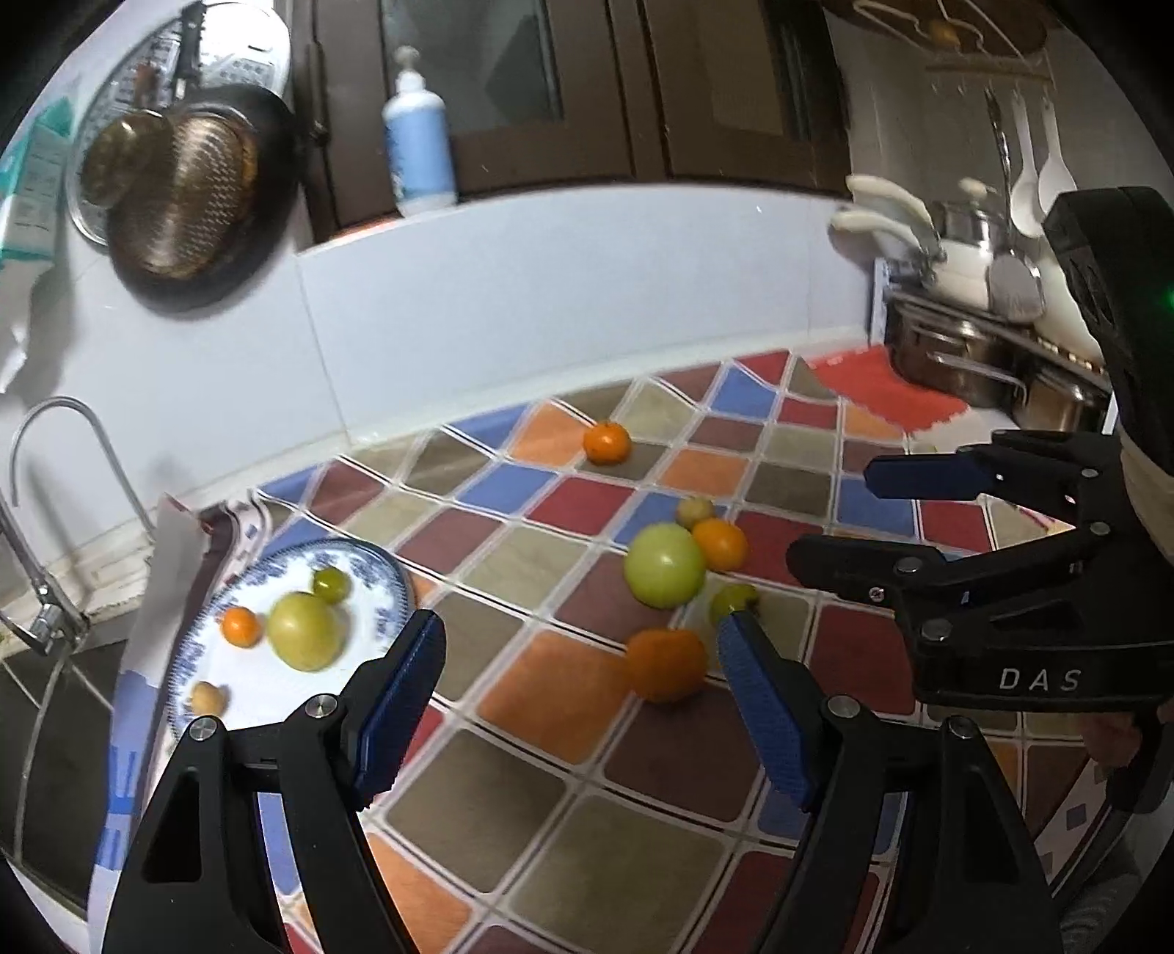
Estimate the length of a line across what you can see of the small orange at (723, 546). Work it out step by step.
Actual size ≈ 3.7 cm
Edges: (711, 518), (734, 571)
Size in the image = sqrt((734 - 711)^2 + (571 - 518)^2) = 58 px
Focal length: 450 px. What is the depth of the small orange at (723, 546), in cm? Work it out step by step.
Depth = focal length * actual size / size in the image = 450 * 3.7 / 58 = 28.7 cm
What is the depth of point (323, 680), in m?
0.230
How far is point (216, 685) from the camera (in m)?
0.222
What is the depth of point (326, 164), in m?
0.315
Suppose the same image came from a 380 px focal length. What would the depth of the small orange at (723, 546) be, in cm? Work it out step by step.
Depth = focal length * actual size / size in the image = 380 * 3.7 / 58 = 24.2 cm
